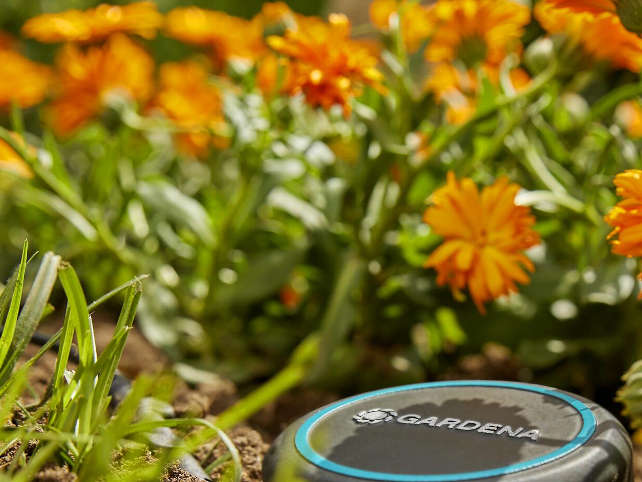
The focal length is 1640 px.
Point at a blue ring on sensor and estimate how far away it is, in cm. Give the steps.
Location: (443, 479)
Edges: (293, 442), (596, 424)
Span in pixels = √((596 − 293)² + (442 − 424)²) = 304 px
Real span ≈ 7.5 cm
Distance from the camera = focal length × real span / span in pixels = 1640 × 7.5 / 304 = 40.5 cm
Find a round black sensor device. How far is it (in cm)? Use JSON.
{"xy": [461, 479], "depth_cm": 38.2}
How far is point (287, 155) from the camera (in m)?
0.542
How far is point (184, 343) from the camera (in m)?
0.554
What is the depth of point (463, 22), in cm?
53.0
